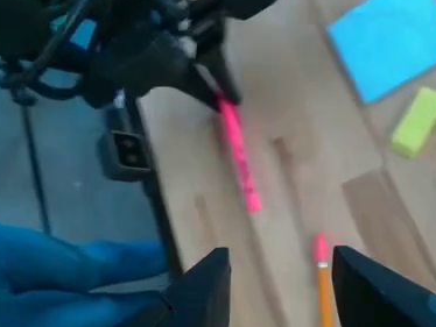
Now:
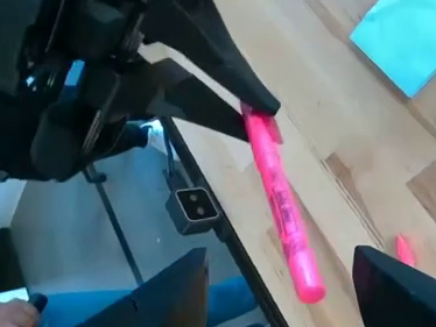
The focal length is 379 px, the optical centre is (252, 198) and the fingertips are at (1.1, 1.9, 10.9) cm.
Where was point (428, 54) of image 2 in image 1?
[395, 68]
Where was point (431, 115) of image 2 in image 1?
[380, 127]
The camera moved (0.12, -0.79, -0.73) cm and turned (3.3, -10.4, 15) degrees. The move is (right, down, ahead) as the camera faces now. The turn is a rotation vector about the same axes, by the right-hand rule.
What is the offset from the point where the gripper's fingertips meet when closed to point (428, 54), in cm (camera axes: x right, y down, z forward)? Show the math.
Same point in image 1: (395, 68)
Lens distortion: small
With the camera's turn undone = (395, 68) rotated by (-3.3, 10.4, -15) degrees = (436, 39)
Shift in y = 39 - 54 = -15 px
Pixels from centre = 39 - 198 = -159 px
Depth = (focal length * move down - pixels from centre * move ahead) / shift = (379 * (-0.79) - (-159) * (-0.73)) / (-15) = (-299.41 - 116.07) / (-15) = -415.48 / (-15) = 27.7 cm
Right of the camera ≈ 13.0 cm
Down from the camera ≈ -10.7 cm
Offset = (right, down, depth) - fingertips = (13.0, -10.7, 27.7) - (1.1, 1.9, 10.9) = (11.9, -12.6, 16.8) cm
Would closing now pinch that exact spot? no
